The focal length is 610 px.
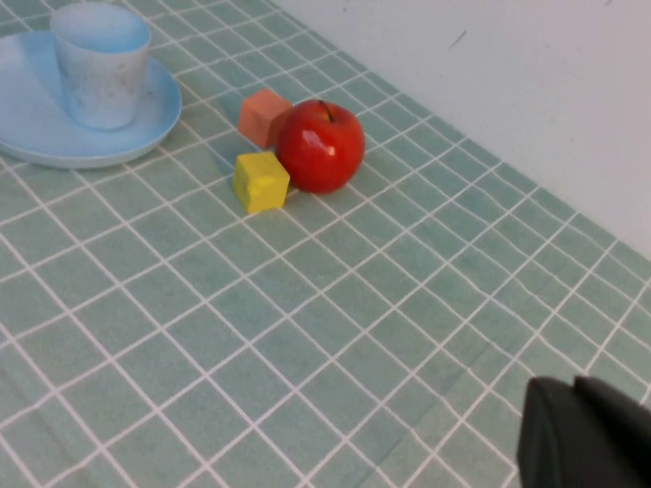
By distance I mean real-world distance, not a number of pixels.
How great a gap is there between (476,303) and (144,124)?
33.5 cm

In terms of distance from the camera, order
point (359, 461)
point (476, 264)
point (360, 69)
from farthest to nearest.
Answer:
point (360, 69)
point (476, 264)
point (359, 461)

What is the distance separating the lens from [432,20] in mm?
673

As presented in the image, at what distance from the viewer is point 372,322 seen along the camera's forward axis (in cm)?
48.2

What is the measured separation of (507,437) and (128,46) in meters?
0.430

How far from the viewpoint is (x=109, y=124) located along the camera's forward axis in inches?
21.17

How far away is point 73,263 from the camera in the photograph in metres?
0.448

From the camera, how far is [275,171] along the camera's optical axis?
0.523 meters

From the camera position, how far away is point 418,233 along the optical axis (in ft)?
1.864

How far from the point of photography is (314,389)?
0.428 metres

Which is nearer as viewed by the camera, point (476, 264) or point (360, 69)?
point (476, 264)

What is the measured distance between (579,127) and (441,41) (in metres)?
0.174

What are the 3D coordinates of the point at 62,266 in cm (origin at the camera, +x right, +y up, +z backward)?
(-18.3, -1.1, -44.3)

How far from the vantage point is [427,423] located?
17.10 inches

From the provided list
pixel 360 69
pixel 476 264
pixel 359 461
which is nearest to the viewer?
pixel 359 461

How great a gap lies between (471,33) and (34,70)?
435 millimetres

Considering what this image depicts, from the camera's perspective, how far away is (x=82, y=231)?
0.470 metres

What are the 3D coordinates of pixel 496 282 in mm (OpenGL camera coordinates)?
(161, -28, -552)

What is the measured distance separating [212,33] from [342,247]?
335 millimetres

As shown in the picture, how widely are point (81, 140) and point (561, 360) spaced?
0.443m

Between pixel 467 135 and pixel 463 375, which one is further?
pixel 467 135

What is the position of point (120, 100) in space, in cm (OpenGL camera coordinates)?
(-16.7, 12.8, -52.3)

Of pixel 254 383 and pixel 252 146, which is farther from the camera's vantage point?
pixel 252 146
